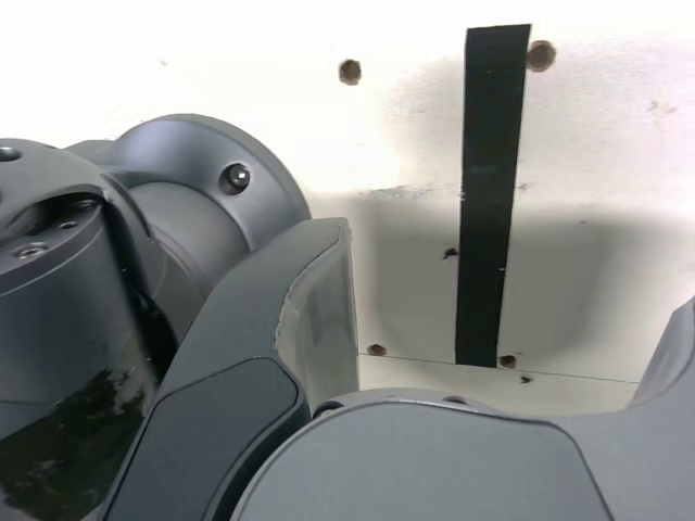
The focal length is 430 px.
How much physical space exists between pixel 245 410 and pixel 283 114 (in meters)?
0.13

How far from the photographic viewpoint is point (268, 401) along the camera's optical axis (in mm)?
67

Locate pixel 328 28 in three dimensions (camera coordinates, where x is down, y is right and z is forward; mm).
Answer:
(-82, -6, 149)

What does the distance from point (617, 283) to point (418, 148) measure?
0.10 m

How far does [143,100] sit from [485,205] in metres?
0.15

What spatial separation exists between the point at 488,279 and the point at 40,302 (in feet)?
0.52

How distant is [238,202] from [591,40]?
0.14 m

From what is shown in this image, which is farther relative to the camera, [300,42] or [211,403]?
[300,42]

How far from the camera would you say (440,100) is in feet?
0.50

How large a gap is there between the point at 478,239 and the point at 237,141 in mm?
106

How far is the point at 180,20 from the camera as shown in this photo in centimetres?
15.9

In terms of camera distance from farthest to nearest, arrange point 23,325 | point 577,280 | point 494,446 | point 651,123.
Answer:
point 577,280, point 651,123, point 23,325, point 494,446

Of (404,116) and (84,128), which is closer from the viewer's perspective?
(404,116)

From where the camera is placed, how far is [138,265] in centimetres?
11.4

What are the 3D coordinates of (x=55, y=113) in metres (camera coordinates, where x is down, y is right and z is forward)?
(-0.068, -0.133, 0.193)

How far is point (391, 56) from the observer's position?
149 millimetres

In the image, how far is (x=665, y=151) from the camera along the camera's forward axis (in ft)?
0.47

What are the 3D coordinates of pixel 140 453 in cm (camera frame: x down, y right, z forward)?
(2.8, -3.0, 6.2)

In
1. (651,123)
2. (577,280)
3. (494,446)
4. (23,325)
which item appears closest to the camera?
(494,446)

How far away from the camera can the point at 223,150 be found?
0.17m

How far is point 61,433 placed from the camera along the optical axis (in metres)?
0.10

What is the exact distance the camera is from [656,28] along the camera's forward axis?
127mm

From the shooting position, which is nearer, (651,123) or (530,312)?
(651,123)
